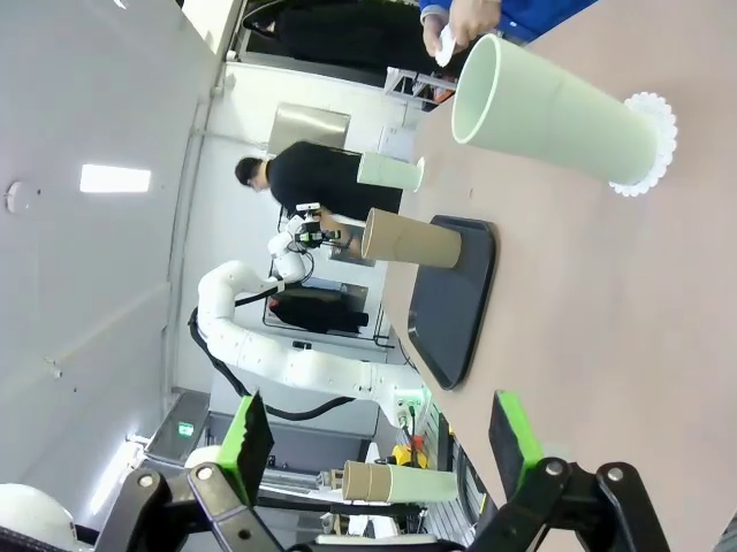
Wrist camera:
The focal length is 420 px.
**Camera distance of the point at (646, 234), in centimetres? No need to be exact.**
approximately 28 cm

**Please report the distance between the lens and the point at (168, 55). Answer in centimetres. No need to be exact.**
approximately 273 cm

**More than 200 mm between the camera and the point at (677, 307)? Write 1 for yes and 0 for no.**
1

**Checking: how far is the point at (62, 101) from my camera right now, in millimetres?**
approximately 1627 mm

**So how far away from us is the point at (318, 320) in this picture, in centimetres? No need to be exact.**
approximately 431 cm

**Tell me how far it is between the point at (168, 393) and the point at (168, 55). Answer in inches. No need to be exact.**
approximately 143 in

